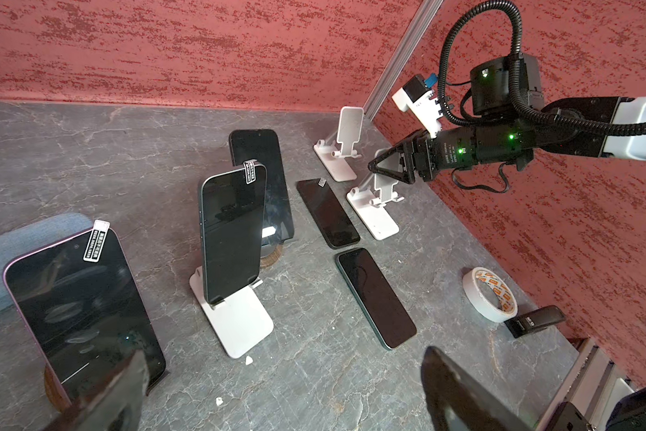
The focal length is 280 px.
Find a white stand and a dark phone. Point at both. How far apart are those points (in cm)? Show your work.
White stand: at (242, 323), depth ~ 34.0 cm
Dark phone: at (390, 319), depth ~ 41.5 cm
Difference in the image plane ~ 21.1 cm
Depth difference = 41.5 - 34.0 = 7.5 cm
Total distance = sqrt(difference in the image plane**2 + depth difference**2) = sqrt(21.1**2 + 7.5**2) = 22.4 cm
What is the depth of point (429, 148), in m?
0.413
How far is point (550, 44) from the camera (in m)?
0.547
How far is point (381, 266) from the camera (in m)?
0.487
